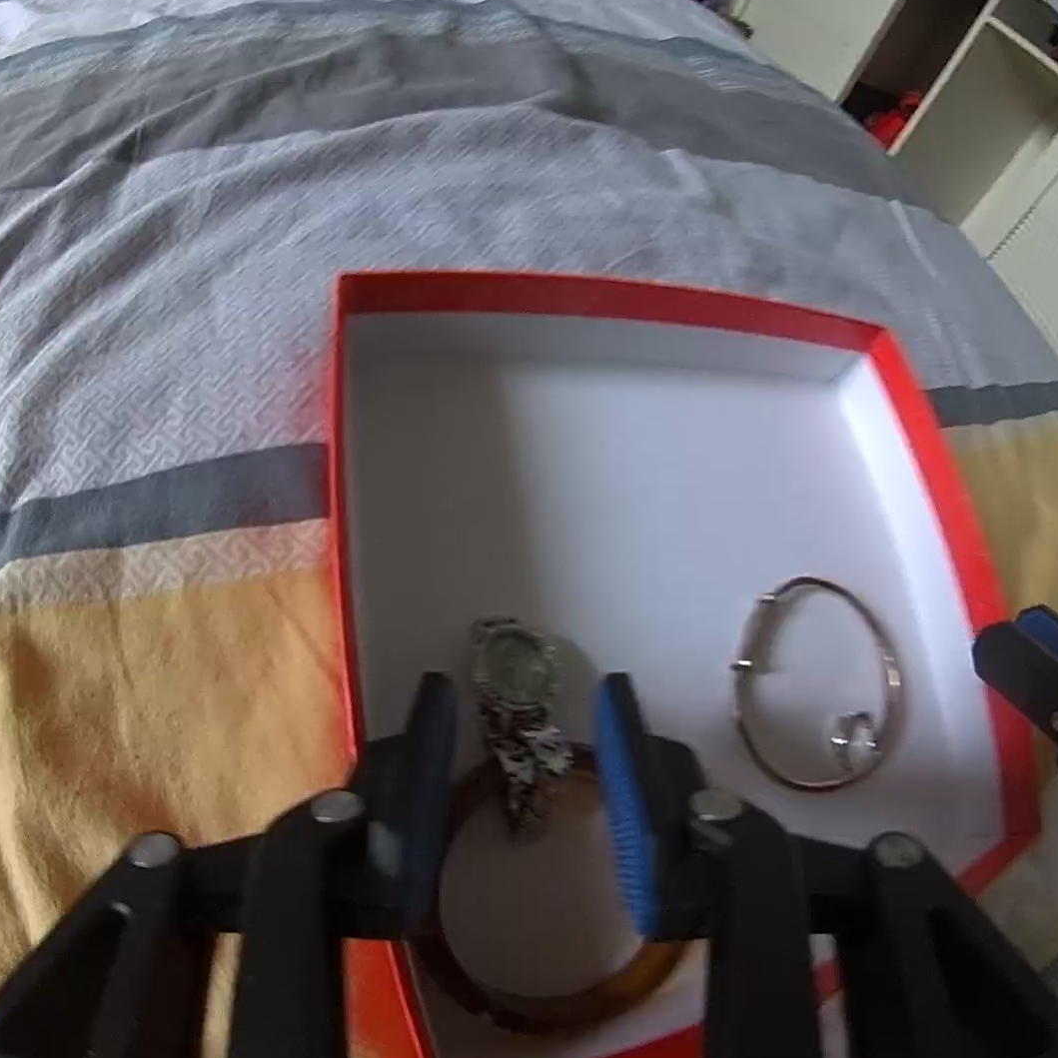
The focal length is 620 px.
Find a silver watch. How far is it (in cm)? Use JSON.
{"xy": [521, 675], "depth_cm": 15.0}
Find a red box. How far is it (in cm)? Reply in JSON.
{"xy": [615, 297], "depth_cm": 17.8}
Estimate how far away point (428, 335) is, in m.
0.175
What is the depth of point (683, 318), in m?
0.191
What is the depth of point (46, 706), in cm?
11.0
